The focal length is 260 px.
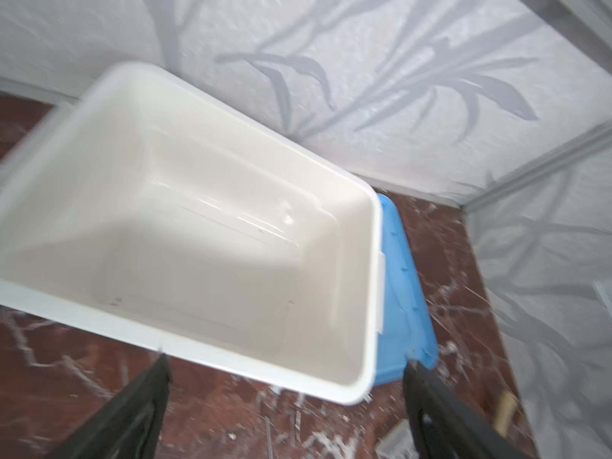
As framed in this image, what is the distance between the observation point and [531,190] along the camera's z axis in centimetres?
69.0

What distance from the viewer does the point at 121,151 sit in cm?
27.6

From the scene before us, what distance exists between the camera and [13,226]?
172mm

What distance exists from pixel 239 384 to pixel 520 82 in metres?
0.64

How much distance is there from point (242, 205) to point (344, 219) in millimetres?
169

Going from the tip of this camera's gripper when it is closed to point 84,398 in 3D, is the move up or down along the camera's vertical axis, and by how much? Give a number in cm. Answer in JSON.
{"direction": "down", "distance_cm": 12.4}

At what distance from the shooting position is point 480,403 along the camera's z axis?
53.4cm

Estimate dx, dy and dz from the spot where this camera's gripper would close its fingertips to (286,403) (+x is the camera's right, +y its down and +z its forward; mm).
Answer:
(-20, 178, 269)

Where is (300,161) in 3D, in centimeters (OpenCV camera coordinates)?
(-0.8, -7.7, 31.3)

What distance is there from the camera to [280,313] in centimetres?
39.8

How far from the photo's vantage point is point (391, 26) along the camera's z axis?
0.36 metres

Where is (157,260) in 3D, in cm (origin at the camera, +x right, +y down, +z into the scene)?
(-20.7, 4.0, 34.2)

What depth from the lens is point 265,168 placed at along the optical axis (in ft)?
1.08

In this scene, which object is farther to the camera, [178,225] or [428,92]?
[428,92]

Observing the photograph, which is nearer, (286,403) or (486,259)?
(286,403)

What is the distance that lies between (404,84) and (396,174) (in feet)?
0.82

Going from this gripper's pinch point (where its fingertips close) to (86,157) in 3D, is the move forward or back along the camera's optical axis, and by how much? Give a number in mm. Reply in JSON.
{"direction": "forward", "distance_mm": 128}

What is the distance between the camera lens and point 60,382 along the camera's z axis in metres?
0.26

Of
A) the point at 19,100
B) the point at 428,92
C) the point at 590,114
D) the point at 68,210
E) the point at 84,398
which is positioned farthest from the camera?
the point at 590,114

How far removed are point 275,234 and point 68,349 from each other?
301mm

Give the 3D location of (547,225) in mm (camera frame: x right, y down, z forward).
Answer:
(565, -9, 658)

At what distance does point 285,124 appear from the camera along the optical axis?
0.49m

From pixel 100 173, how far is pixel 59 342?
0.614 ft

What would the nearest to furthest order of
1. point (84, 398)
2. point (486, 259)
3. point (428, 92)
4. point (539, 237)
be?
point (84, 398) → point (428, 92) → point (539, 237) → point (486, 259)

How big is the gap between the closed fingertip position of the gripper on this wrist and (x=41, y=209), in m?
0.24

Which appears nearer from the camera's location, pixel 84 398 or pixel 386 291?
pixel 84 398

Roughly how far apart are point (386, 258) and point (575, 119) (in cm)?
45.1
